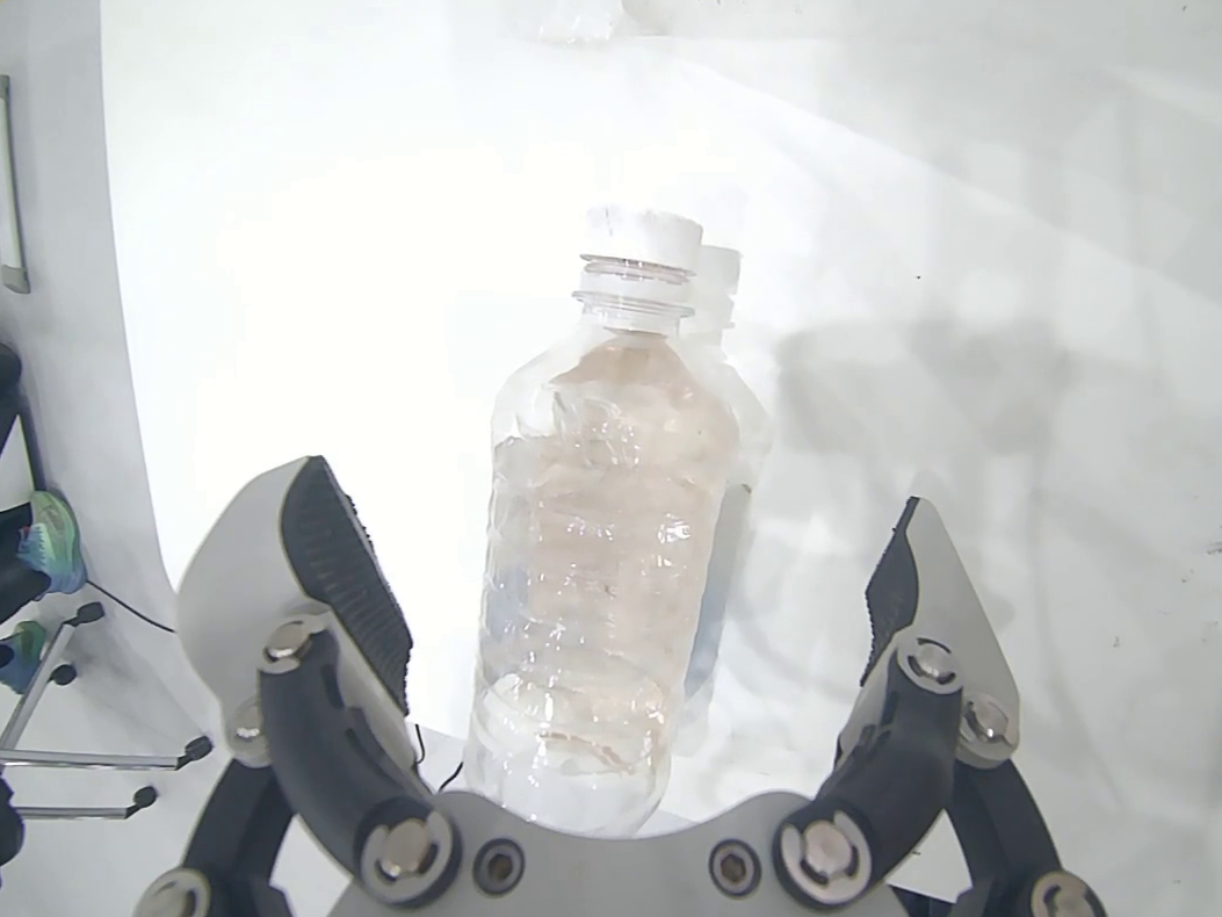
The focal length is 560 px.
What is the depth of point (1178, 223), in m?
0.126
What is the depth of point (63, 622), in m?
1.402
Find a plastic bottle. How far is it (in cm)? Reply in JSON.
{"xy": [614, 452], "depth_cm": 13.6}
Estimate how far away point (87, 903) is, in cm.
189.3
